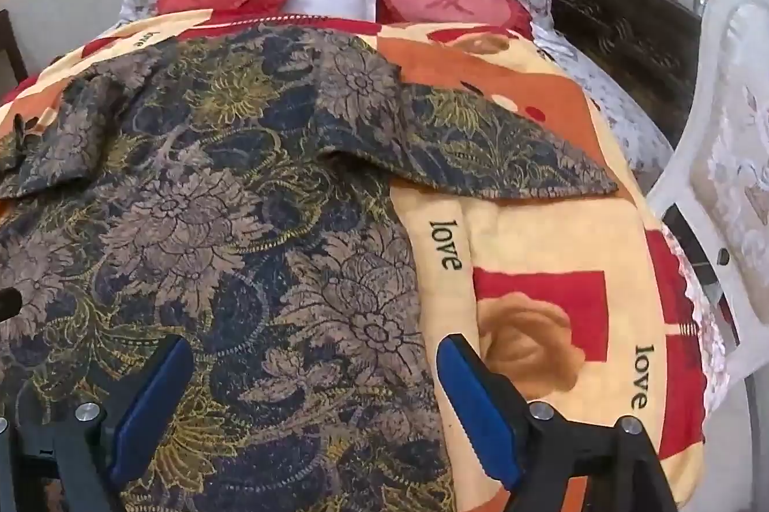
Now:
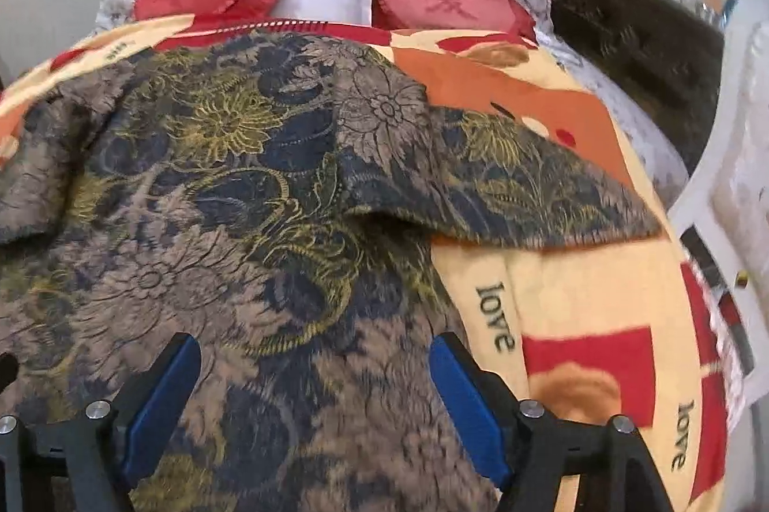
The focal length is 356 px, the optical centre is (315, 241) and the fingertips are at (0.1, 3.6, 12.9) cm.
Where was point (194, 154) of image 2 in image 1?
[208, 118]
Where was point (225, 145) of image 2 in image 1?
[233, 111]
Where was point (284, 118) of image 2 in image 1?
[281, 91]
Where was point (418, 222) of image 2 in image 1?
[375, 162]
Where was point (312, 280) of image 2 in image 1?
[292, 204]
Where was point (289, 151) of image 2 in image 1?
[283, 116]
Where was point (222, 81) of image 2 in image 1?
[233, 63]
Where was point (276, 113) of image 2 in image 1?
[274, 87]
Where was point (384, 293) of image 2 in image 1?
[346, 214]
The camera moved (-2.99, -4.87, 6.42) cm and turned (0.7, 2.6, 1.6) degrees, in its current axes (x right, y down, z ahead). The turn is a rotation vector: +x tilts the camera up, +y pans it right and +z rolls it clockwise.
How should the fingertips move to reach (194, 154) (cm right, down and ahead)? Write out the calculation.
Same point in image 1: (208, 118)
Lens distortion: too large to triangulate
Estimated depth ≈ 27.2 cm
Right of the camera ≈ -9.9 cm
Down from the camera ≈ -7.1 cm
Offset = (right, down, depth) - fingertips = (-9.9, -7.1, 27.2) - (0.1, 3.6, 12.9) = (-10.0, -10.7, 14.3) cm
Between the fingers? no
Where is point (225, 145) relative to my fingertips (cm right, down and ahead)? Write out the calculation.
Same point in image 1: (233, 111)
Lens distortion: too large to triangulate
Estimated depth ≈ 27.3 cm
Right of the camera ≈ -7.3 cm
Down from the camera ≈ -7.8 cm
Offset = (right, down, depth) - fingertips = (-7.3, -7.8, 27.3) - (0.1, 3.6, 12.9) = (-7.4, -11.4, 14.4) cm
Between the fingers? no
